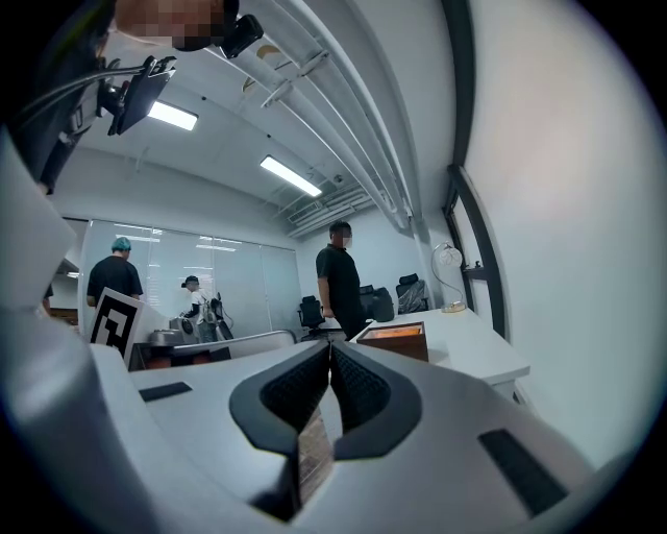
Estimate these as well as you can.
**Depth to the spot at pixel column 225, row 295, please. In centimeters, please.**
256

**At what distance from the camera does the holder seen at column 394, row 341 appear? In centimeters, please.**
40

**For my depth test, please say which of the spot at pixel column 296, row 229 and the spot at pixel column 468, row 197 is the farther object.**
spot at pixel column 296, row 229

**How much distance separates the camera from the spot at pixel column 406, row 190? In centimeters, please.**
177

